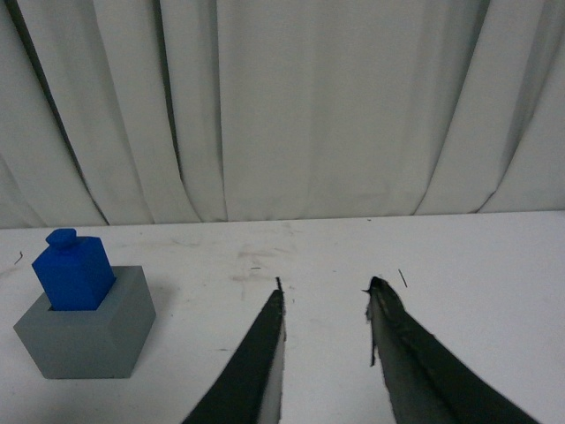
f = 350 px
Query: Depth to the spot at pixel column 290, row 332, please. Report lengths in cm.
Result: approx. 41.3 cm
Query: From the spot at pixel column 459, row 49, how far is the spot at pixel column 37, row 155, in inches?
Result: approx. 24.5 in
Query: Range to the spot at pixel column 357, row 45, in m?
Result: approx. 0.453 m
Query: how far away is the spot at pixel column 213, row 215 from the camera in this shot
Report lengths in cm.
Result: approx. 61.7 cm
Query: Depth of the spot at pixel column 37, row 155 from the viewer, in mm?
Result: approx. 522 mm
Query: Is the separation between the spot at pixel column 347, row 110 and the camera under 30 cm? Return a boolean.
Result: false
